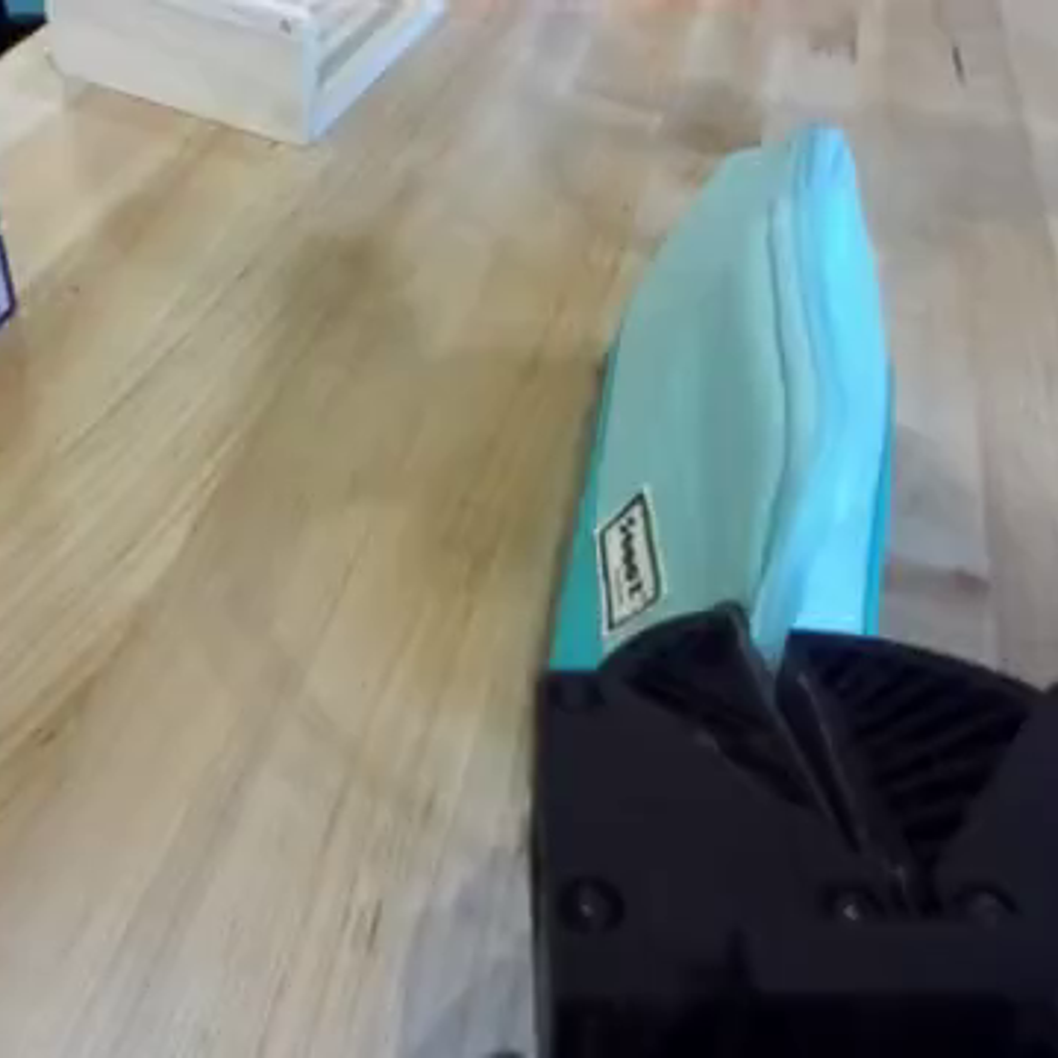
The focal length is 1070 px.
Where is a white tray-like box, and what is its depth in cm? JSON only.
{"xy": [263, 63], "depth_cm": 41.0}
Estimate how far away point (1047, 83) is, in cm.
59.7
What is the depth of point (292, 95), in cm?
41.6
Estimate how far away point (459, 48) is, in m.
0.51
